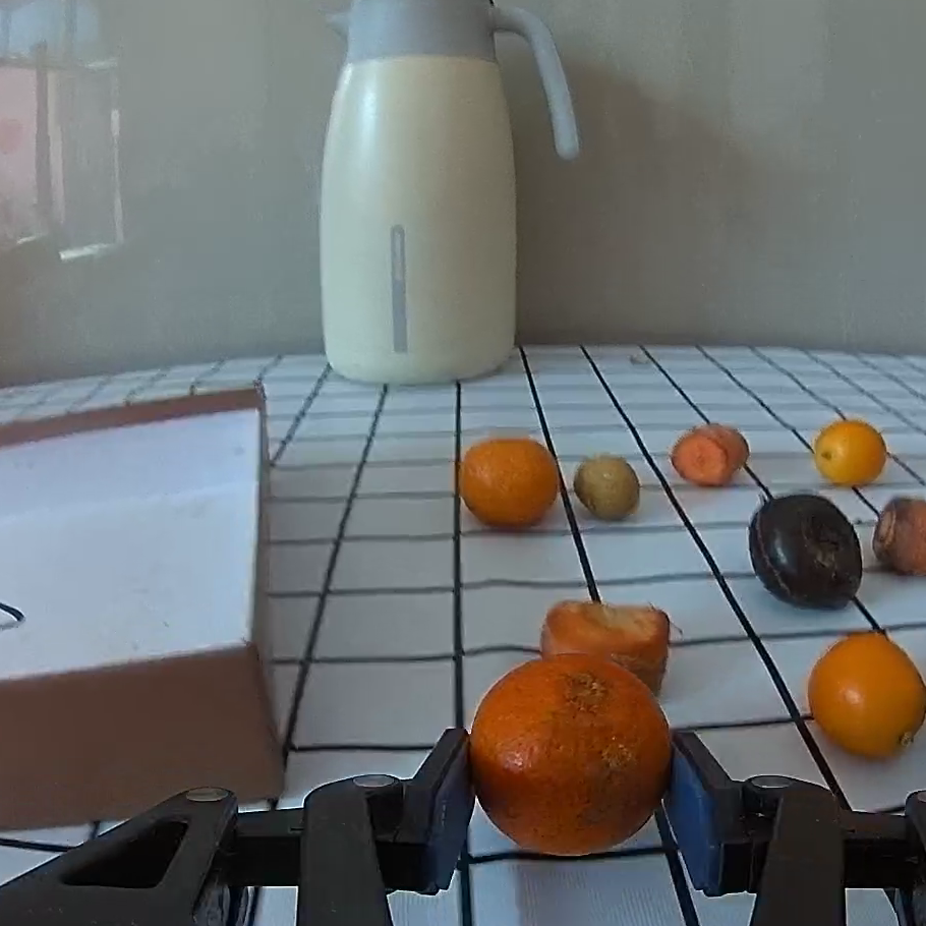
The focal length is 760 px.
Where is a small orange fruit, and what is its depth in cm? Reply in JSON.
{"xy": [868, 693], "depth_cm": 18.0}
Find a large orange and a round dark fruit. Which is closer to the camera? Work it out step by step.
Large orange: pixel (570, 754), depth ≈ 12.0 cm
Round dark fruit: pixel (807, 551), depth ≈ 24.3 cm
Compare the depths: 12.0 < 24.3
Answer: large orange
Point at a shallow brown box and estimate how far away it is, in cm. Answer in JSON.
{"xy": [13, 729], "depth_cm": 13.6}
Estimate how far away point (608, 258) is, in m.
0.57
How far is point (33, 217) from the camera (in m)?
0.47
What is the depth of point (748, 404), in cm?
46.1
